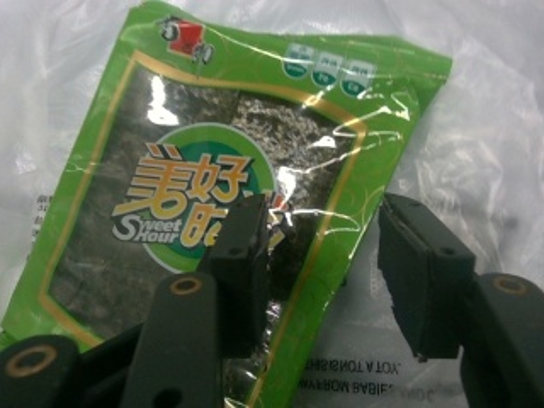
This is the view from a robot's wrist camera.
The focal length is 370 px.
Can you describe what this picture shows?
A shiny snack packet with a green border lies on crumpled clear plastic, with the black jaws of a gripper in the foreground.
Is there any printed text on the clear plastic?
Yes, there is printed text on the clear plastic.
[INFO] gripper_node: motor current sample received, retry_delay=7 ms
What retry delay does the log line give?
The log line gives a retry delay of 7 ms.
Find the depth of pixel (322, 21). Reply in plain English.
In camera coordinates, pixel (322, 21) has a depth of 5.6 inches.
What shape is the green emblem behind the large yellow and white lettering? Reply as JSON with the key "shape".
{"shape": "round"}
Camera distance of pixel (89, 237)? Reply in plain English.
From where the picture was taken, pixel (89, 237) is about 5.1 inches away.
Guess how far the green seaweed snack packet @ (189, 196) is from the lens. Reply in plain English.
In this image, the depth of the green seaweed snack packet @ (189, 196) is roughly 4.9 inches.
